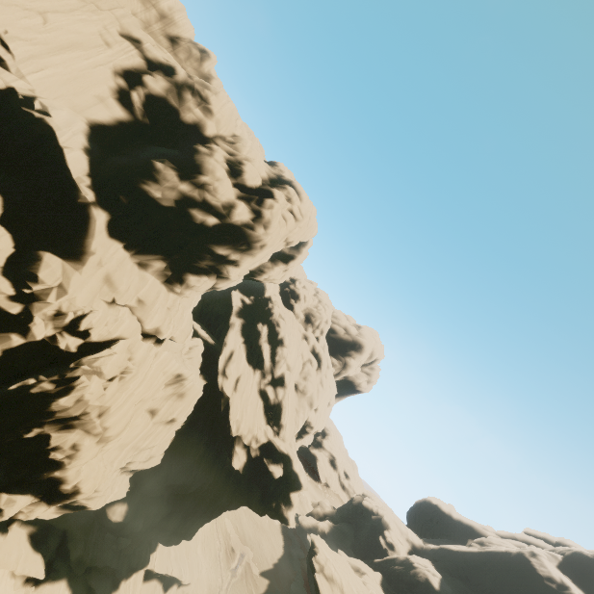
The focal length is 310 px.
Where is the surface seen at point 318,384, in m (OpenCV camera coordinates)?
(3.47, 14.05, 49.70)

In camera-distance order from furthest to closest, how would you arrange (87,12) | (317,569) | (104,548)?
1. (317,569)
2. (104,548)
3. (87,12)

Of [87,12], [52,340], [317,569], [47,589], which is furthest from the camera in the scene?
[317,569]

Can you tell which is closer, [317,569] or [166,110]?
[166,110]

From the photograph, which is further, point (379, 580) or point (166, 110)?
point (379, 580)

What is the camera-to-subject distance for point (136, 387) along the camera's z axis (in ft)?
73.0

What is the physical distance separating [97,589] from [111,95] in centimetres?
4405

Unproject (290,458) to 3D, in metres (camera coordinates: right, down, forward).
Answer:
(-0.80, 20.33, 39.10)

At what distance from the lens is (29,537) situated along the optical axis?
26.9m

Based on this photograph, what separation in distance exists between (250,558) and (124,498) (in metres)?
37.8

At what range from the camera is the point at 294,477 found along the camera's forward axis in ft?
125

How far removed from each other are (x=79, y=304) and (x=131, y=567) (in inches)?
1260

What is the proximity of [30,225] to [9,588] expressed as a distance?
27.4 metres

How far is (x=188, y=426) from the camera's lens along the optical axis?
35718 millimetres

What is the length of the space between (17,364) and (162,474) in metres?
20.5

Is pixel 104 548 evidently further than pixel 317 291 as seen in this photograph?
No

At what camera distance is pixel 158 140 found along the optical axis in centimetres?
2743

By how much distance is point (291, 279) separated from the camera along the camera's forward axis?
201 feet

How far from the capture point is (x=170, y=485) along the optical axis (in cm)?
3309

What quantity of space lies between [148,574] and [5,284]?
38.2 meters

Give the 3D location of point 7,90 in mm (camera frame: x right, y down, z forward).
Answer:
(-18289, -13092, 19503)

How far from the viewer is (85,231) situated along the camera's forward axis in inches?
828

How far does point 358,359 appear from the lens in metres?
72.8
